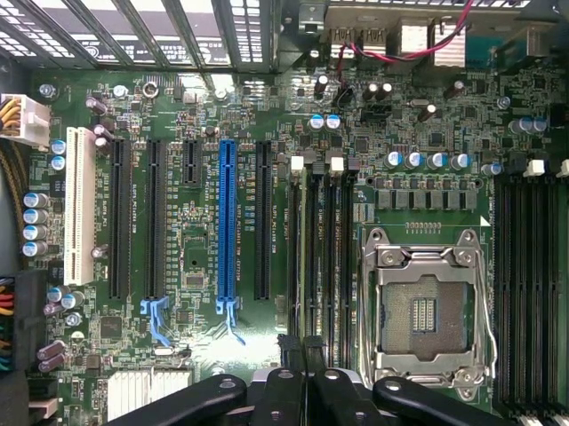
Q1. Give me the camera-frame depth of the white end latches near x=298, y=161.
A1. ~19.0 cm.

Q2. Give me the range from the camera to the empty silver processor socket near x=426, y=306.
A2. ~20.6 cm.

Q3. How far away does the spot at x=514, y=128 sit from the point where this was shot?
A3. ~21.1 cm.

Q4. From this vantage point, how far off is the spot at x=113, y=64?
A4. ~19.8 cm.

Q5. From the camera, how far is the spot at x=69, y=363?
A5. ~20.0 cm.

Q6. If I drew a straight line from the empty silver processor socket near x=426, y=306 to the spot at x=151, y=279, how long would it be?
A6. ~16.2 cm.

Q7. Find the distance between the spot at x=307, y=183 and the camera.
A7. ~20.3 cm.

